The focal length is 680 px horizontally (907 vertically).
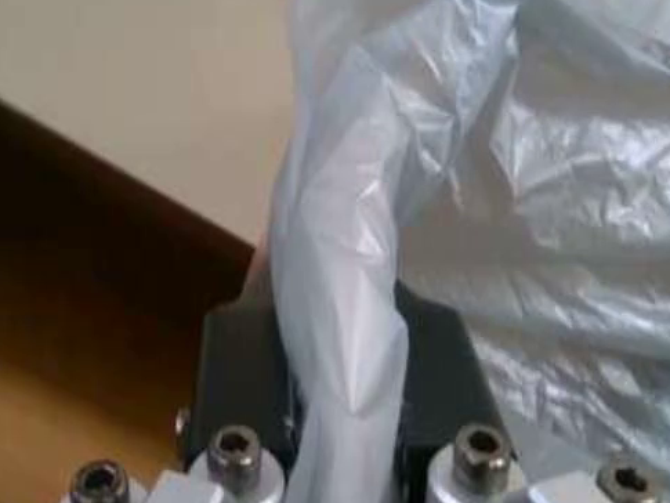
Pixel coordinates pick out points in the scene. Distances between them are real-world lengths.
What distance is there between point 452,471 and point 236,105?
214 millimetres

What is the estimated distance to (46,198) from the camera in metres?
0.570

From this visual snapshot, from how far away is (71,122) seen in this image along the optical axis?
0.935ft

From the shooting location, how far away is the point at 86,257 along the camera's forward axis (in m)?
0.557

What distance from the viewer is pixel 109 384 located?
0.493 m

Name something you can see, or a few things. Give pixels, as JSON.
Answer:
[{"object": "bag", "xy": [346, 406]}]

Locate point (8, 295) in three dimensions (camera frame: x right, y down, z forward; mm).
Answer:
(-246, 24, 484)

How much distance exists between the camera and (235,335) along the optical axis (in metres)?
0.119

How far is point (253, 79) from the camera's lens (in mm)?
284

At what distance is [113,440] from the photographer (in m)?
0.468

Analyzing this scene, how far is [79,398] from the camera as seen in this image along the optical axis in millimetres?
471

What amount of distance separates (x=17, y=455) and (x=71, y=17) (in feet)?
0.821

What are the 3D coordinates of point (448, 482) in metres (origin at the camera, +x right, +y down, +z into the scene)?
(0.015, 0.024, 0.094)
